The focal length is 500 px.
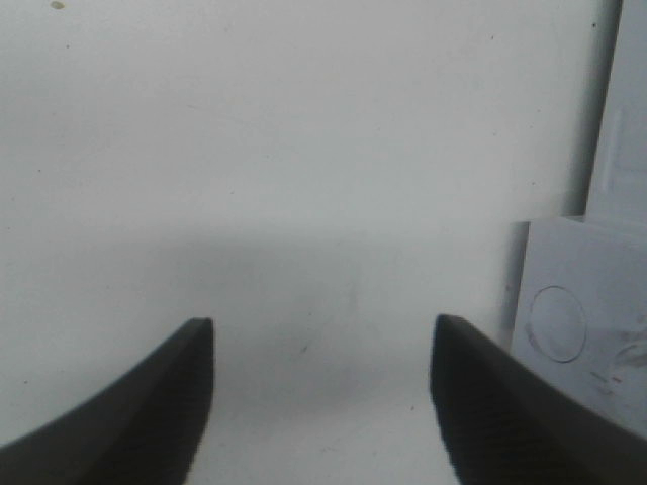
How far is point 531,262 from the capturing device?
26.8 centimetres

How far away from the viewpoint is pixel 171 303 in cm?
23.2

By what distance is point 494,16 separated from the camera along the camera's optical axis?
0.26 meters

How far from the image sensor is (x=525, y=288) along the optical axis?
0.27 m

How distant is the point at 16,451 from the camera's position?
2.63 inches

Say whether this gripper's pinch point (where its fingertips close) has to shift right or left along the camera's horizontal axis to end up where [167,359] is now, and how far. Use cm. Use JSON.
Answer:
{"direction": "left", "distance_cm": 2.9}

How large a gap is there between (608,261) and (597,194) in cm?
3.2

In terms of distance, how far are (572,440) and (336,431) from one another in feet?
0.71

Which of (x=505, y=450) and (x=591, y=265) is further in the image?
(x=591, y=265)

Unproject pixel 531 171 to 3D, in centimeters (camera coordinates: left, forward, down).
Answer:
(-11.4, 27.7, -2.8)

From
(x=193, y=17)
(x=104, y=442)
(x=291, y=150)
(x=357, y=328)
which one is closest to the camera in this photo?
(x=104, y=442)

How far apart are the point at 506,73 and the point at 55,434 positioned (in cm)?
25.6

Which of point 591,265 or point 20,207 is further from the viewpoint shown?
point 591,265

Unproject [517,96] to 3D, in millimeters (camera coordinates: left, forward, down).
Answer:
(-102, 266, -66)

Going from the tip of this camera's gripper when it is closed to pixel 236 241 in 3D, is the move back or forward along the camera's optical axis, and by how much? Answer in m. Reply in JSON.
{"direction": "forward", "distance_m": 0.115}

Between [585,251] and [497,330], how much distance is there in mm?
78

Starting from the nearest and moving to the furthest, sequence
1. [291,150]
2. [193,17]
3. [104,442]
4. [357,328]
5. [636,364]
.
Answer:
1. [104,442]
2. [636,364]
3. [193,17]
4. [291,150]
5. [357,328]

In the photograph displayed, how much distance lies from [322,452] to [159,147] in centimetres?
17.7

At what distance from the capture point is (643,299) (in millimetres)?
205

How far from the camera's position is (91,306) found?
222 mm

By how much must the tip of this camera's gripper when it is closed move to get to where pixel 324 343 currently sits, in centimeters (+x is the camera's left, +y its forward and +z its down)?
(0.0, 13.8, 3.0)

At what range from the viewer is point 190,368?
9.9 cm

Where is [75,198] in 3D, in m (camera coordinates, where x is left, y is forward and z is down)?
(0.103, 0.212, -0.010)

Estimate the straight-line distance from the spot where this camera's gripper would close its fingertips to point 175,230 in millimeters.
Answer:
128

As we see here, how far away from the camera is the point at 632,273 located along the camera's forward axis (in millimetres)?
211

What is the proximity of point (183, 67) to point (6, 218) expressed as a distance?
0.10 m

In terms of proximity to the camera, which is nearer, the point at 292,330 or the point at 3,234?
the point at 3,234
